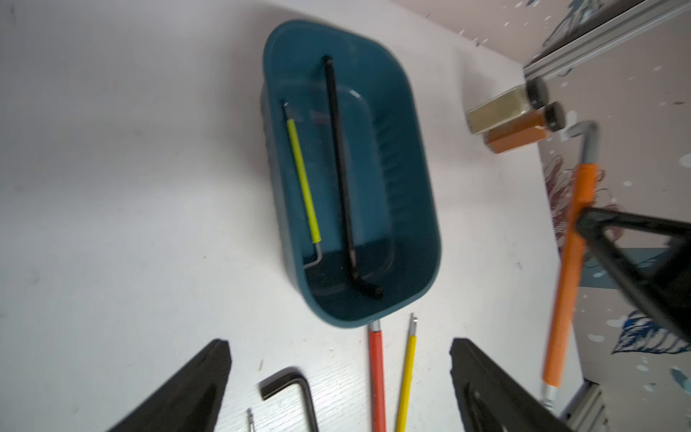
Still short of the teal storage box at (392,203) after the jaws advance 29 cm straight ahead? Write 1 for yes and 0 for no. 0
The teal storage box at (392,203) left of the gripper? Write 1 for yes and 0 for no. 0
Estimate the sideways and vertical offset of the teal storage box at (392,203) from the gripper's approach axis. right by 6.4 cm, down by 4.0 cm
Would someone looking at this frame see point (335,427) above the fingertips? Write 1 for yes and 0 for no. 0
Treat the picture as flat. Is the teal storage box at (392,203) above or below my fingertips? above
